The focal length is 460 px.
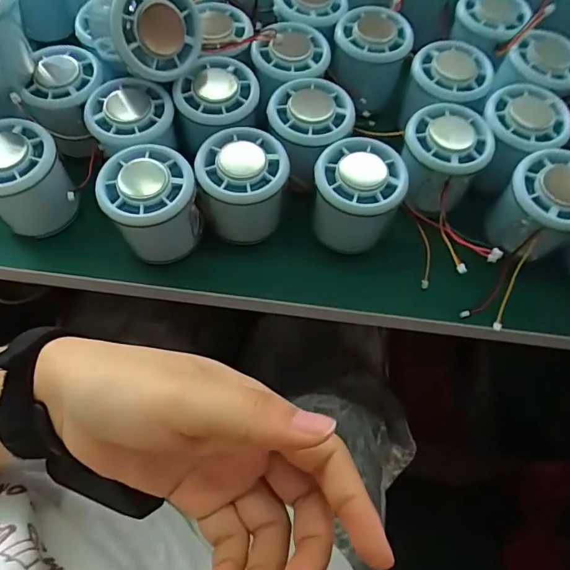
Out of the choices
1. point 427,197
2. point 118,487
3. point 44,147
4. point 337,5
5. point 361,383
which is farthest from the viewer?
point 361,383

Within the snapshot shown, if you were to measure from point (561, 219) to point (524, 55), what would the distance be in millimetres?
138

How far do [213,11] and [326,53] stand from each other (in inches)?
3.51

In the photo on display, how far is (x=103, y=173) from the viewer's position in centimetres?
27.5

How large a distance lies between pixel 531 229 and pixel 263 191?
0.171 m

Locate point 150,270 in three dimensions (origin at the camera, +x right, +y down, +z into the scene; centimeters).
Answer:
(-9.0, -1.0, 31.0)

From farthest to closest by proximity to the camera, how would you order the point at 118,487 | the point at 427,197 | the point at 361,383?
1. the point at 361,383
2. the point at 427,197
3. the point at 118,487

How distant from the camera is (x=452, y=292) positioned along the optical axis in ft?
1.009

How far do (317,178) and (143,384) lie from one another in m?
0.168

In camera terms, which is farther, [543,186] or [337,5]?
[337,5]

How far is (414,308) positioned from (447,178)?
88 millimetres

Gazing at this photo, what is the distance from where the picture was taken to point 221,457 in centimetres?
20.2

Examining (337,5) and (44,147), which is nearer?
(44,147)

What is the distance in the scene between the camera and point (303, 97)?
31.2cm

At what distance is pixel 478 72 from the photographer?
1.070ft

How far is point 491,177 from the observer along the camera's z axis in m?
0.322

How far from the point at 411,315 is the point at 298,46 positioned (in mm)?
207

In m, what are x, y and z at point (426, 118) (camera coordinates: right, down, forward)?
(0.093, -0.110, 0.305)

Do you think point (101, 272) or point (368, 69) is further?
point (368, 69)

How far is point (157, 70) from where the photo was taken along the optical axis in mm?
289

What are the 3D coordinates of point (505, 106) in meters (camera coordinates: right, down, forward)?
(0.150, -0.121, 0.314)

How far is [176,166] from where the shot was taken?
0.283 meters

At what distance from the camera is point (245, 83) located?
1.024 feet
